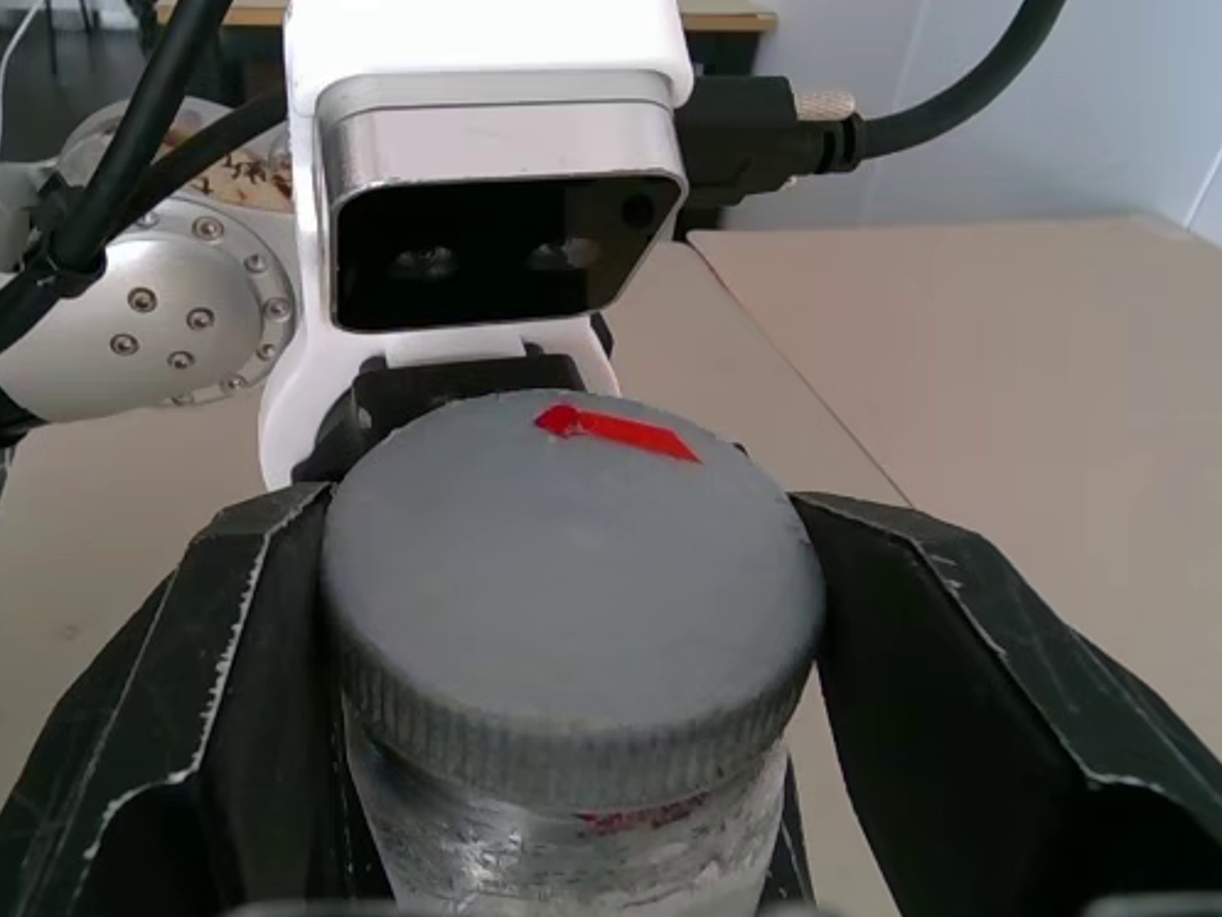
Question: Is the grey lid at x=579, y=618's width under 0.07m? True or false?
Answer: true

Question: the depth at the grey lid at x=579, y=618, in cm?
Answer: 8.2cm

